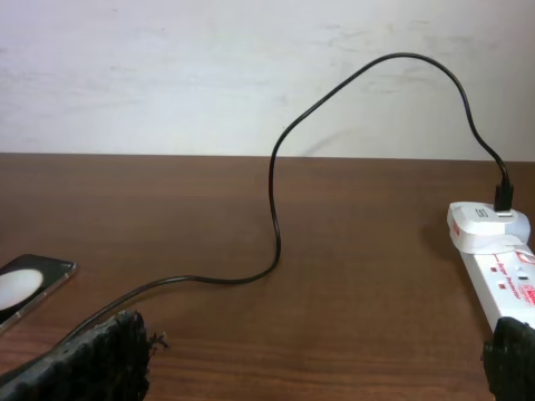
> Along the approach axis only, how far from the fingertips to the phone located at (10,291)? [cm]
Roughly 20.3 centimeters.
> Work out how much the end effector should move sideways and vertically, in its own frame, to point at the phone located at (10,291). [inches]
Left: 11.8 inches, down: 6.0 inches.
